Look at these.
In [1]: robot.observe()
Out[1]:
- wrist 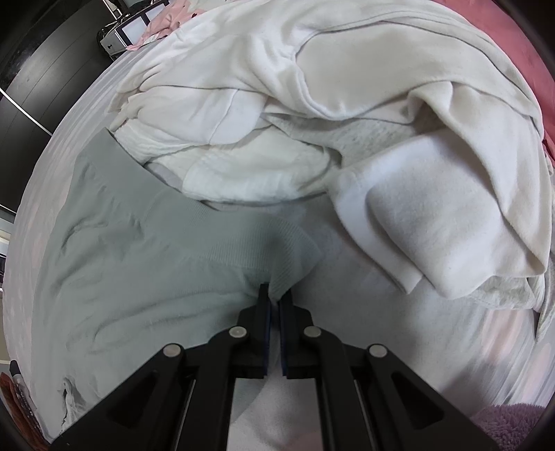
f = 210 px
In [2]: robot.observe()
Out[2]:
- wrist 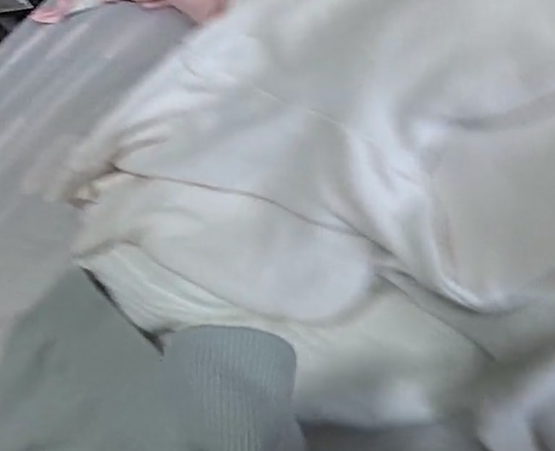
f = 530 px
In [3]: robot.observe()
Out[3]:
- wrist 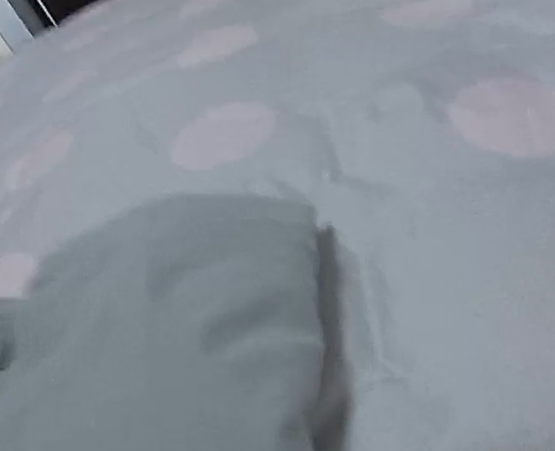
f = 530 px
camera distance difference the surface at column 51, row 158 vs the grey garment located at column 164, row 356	246 mm
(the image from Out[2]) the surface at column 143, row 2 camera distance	611 mm
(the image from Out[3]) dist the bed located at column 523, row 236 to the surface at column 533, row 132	71 mm
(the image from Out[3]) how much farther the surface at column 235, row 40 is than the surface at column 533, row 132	191 mm
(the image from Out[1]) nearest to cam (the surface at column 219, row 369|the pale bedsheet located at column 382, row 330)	The surface at column 219, row 369
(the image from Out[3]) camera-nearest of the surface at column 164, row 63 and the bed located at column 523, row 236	The bed located at column 523, row 236
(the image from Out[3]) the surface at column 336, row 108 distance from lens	305 mm
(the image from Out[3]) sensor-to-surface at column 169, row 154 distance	335 mm
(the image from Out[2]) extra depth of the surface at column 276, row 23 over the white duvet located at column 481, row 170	98 mm
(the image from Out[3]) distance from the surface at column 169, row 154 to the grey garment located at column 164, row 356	197 mm
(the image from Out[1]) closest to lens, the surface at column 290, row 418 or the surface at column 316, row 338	The surface at column 316, row 338
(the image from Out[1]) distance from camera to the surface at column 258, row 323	83 mm
